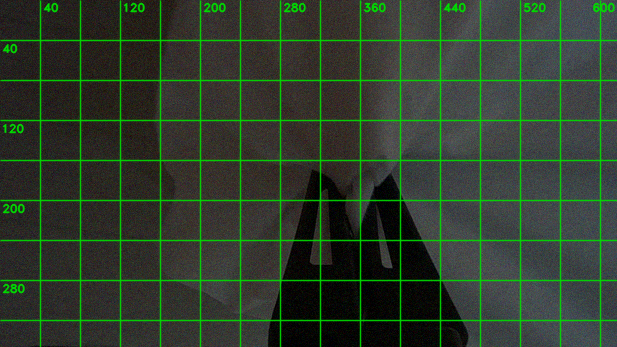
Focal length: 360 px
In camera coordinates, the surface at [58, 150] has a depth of 28 inches.
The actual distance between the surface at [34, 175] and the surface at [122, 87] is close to 9 inches.
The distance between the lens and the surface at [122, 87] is 29 inches.
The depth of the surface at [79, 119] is 28 inches.
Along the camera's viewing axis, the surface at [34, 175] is 28 inches out.
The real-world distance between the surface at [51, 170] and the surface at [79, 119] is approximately 4 inches.
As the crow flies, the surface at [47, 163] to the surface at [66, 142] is 2 inches.
